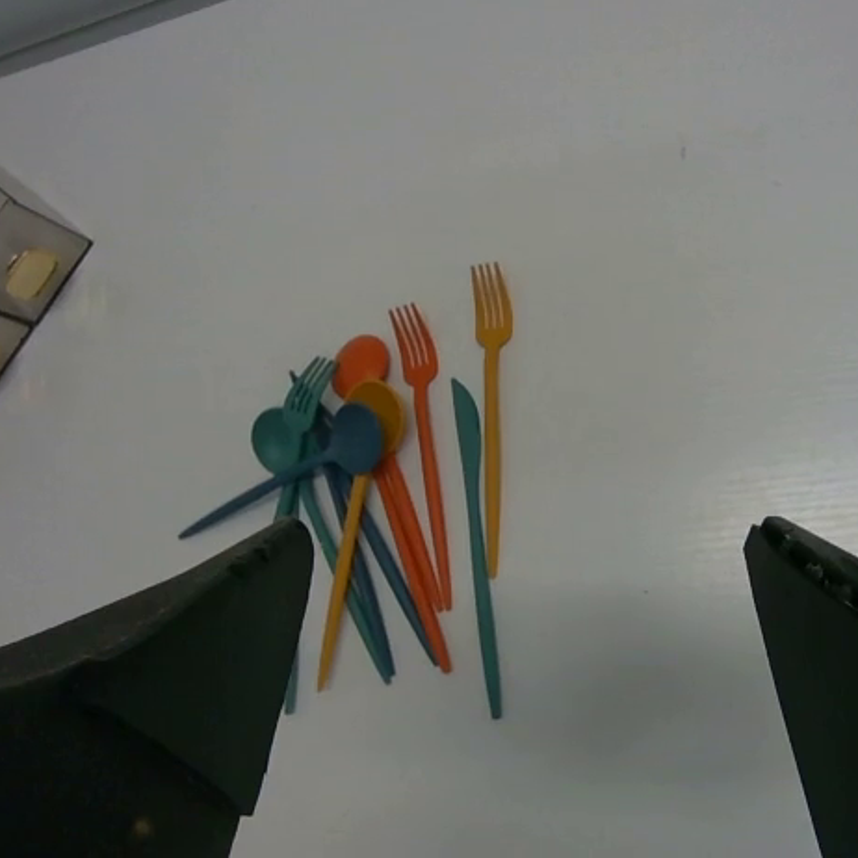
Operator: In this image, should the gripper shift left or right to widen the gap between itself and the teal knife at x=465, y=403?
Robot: right
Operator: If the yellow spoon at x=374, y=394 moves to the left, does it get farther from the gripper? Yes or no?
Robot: yes
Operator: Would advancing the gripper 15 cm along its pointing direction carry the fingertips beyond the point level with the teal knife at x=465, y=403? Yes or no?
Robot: no
